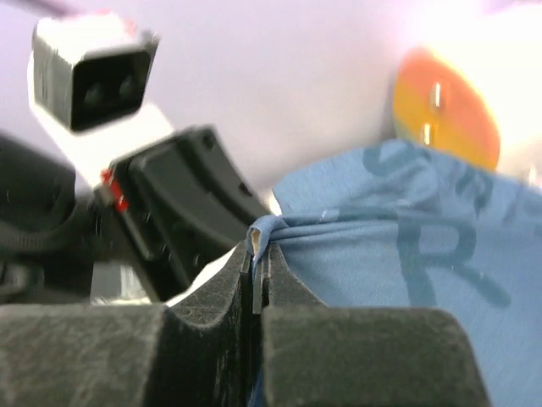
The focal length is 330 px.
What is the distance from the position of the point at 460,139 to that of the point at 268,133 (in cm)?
31.0

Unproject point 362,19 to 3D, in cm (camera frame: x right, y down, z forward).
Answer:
(13.5, -27.6, 49.3)

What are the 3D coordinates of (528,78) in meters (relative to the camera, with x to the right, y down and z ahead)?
(0.331, -0.163, 0.425)

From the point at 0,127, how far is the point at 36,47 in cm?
40.3

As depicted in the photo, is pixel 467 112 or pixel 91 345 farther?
pixel 467 112

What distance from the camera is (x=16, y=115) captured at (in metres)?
0.441

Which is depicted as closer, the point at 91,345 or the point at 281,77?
the point at 91,345

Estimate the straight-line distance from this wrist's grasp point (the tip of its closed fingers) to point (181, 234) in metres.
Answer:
0.044

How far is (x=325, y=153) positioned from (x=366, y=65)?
19.1 centimetres

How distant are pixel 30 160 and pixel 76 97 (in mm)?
77

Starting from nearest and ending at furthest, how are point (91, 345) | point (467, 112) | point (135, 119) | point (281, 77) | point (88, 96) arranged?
point (91, 345)
point (88, 96)
point (135, 119)
point (467, 112)
point (281, 77)

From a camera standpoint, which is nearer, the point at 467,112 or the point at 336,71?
the point at 467,112

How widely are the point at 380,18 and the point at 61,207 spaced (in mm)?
502

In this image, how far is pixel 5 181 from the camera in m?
0.183

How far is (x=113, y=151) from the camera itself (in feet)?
0.584

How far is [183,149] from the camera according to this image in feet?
0.603

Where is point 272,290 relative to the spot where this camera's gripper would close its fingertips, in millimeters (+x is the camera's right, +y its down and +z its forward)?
(7, 4, -61)

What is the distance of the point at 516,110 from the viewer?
1.372 ft

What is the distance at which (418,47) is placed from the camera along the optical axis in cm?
55.6

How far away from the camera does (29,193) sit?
19.2 centimetres

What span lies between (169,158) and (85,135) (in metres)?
0.045

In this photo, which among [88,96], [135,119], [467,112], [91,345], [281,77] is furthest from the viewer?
[281,77]

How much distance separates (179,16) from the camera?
1.384ft

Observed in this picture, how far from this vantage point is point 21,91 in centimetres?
42.1

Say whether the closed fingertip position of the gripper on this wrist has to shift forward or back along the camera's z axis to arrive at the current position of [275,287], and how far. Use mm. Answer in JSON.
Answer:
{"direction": "back", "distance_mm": 59}

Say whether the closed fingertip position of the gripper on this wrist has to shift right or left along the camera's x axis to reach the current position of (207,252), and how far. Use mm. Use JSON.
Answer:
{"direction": "left", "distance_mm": 27}

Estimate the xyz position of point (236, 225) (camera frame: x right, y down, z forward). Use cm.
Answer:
(-1.9, 1.1, 18.1)
